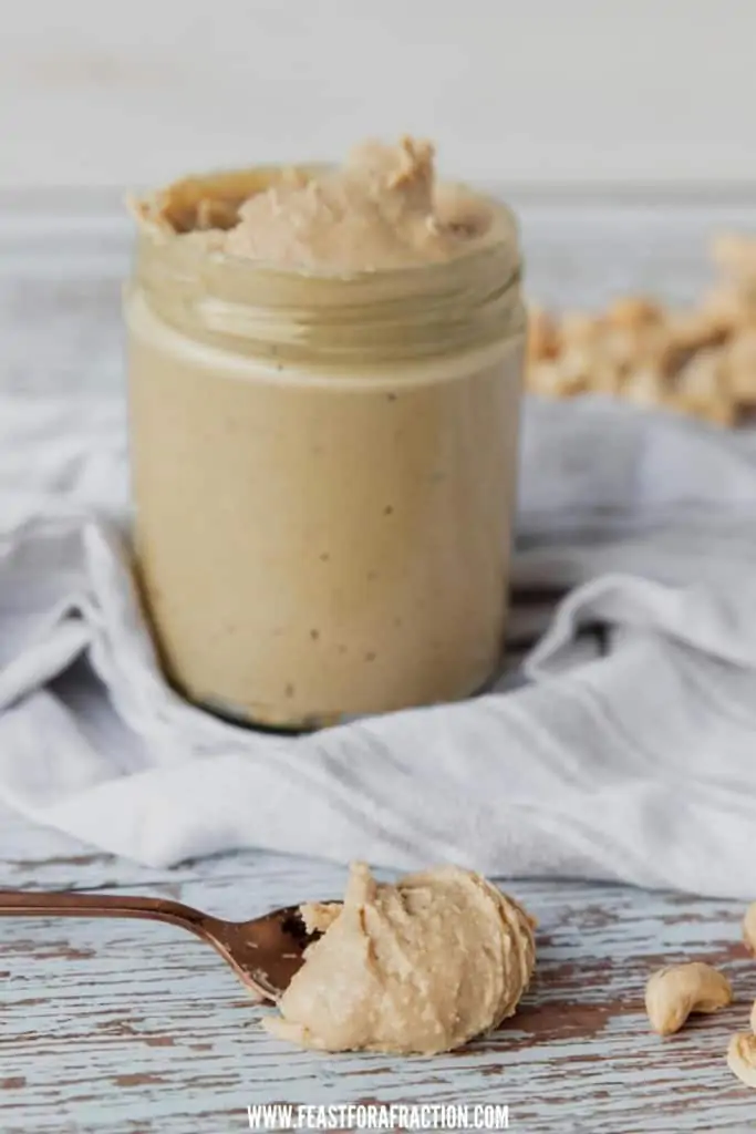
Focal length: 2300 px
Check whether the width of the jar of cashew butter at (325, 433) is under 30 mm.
Nope.

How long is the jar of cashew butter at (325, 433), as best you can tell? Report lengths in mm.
124 mm.

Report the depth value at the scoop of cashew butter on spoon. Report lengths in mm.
445 mm.

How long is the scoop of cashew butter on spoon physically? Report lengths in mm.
56 mm.

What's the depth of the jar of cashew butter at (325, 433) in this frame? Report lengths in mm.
504 mm.

